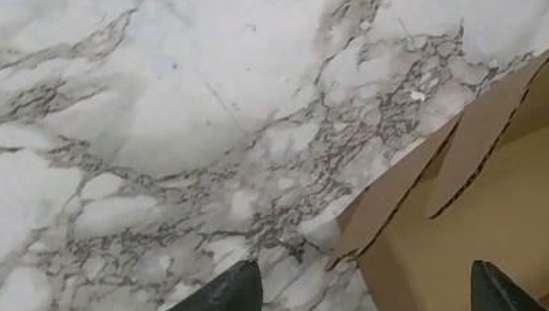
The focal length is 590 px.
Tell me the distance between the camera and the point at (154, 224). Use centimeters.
~27.9 cm.
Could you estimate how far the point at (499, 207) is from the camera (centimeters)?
~30.8 cm.
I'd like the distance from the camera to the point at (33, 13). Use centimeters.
~29.5 cm.
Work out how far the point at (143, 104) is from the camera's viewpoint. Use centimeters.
~29.3 cm.
